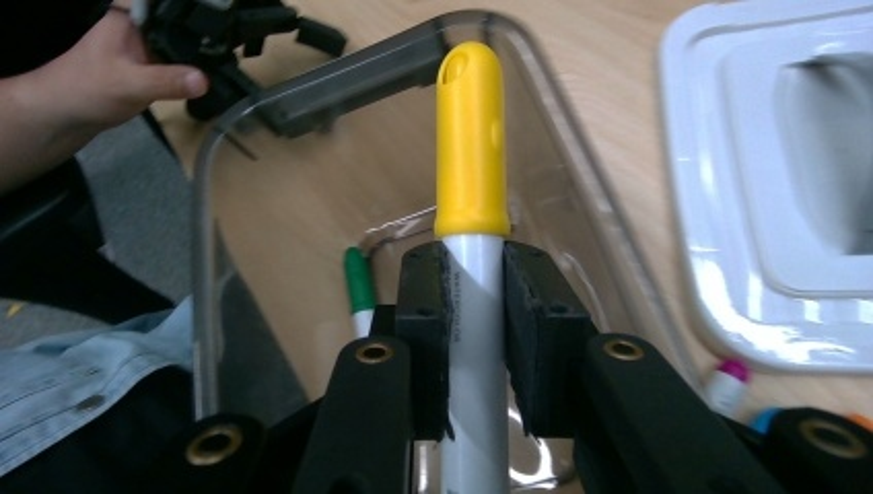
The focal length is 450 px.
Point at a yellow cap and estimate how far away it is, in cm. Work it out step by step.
Position in the image: (472, 132)
Endpoints: (437, 139), (505, 139)
Size in pixels = 505 - 437 = 68 px
Physical size ~ 1.7 cm
Depth = focal length * physical size / size in pixels = 450 * 1.7 / 68 = 11.2 cm
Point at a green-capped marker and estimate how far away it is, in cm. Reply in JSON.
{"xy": [357, 283], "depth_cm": 29.5}
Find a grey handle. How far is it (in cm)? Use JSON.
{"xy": [843, 153], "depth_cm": 25.0}
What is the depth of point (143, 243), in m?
1.184
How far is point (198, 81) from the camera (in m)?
0.308
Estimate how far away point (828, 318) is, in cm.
22.7
